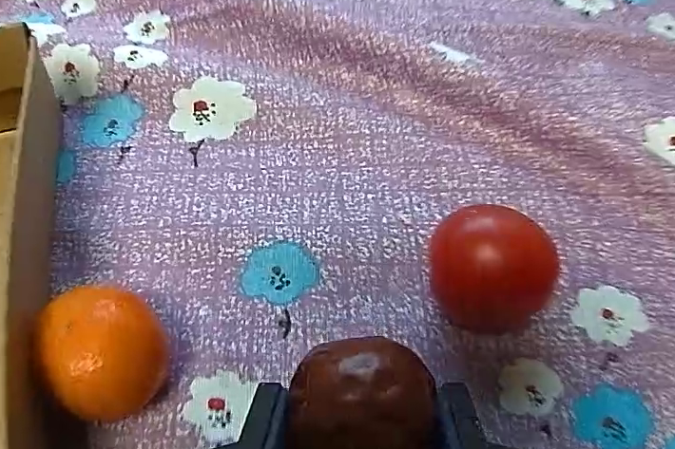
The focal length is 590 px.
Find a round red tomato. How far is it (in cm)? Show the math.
Location: (491, 269)
Edge pixels: (428, 269), (560, 269)
Span in the image = 560 - 428 = 132 px
Physical span ≈ 3.2 cm
Depth = focal length * physical span / span in the image = 590 * 3.2 / 132 = 14.3 cm
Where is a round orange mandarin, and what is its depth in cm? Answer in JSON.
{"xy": [102, 351], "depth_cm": 11.7}
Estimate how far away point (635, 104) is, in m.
0.19
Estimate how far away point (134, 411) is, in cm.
12.6
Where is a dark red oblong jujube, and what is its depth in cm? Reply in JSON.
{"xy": [363, 416], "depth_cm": 10.1}
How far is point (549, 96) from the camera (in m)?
0.18
